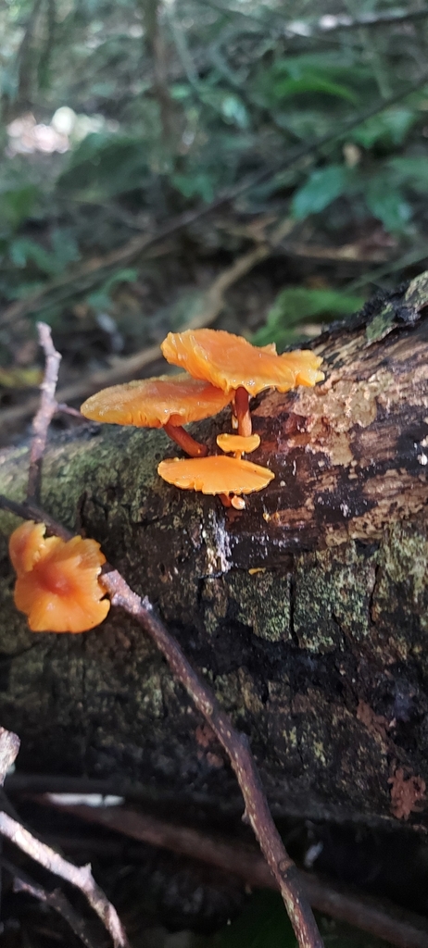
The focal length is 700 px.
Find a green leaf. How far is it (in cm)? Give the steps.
Location: (303, 312)
Opposite edges: (251, 340), (361, 297)
Apparent size = sqrt((361 - 251)^2 + (340 - 297)^2) = 118 px
Actual size ≈ 7.0 cm
Distance from the camera = focal length * actual size / apparent size = 700 * 7.0 / 118 = 41.5 cm
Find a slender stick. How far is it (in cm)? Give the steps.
Location: (43, 409)
Opposite edges: (35, 499), (48, 326)
Apparent size = sqrt((48 - 35)^2 + (499 - 326)^2) = 173 px
Actual size ≈ 6.3 cm
Distance from the camera = focal length * actual size / apparent size = 700 * 6.3 / 173 = 25.5 cm
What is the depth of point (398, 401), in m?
0.186
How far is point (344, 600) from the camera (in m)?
0.183
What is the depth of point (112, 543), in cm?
22.3
